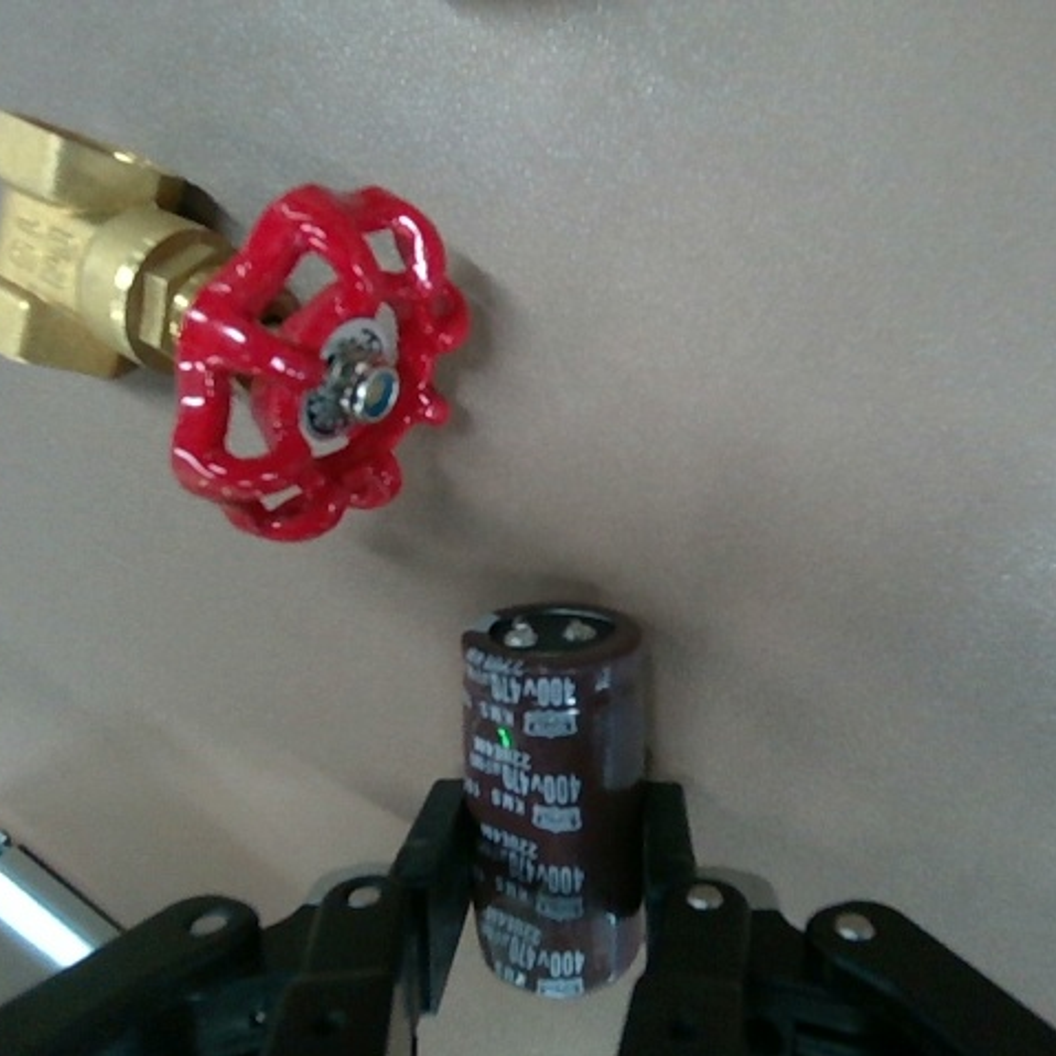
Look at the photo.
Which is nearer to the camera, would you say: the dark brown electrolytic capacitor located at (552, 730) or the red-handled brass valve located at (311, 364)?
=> the red-handled brass valve
